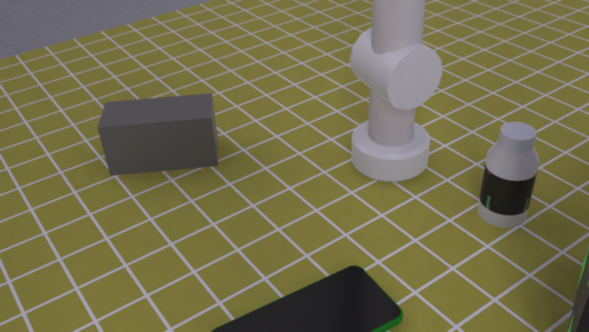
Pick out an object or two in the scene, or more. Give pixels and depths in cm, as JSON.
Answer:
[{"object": "block", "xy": [159, 134], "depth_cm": 63.8}, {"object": "bottle", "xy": [509, 176], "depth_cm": 53.6}]

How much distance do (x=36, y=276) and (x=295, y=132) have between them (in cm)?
32.2

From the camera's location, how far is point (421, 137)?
0.636 metres

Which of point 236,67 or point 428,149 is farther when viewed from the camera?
point 236,67

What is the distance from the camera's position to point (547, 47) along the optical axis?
0.877 meters

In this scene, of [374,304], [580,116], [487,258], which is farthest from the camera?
[580,116]

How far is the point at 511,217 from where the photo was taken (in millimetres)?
562

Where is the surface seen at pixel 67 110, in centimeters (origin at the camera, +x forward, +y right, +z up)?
(78.2, -29.2, 7.1)

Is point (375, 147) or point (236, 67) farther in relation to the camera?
point (236, 67)

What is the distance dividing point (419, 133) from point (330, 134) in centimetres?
11.5

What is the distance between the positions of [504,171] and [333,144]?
0.214 meters

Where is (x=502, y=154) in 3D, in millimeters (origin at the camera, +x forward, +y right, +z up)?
(536, 183, 10)

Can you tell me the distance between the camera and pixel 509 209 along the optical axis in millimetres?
556

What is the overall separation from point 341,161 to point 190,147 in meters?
0.165

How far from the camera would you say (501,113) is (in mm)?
734

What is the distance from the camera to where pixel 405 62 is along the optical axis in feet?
1.822

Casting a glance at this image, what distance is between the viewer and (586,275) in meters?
0.430

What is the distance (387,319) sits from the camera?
1.562 feet
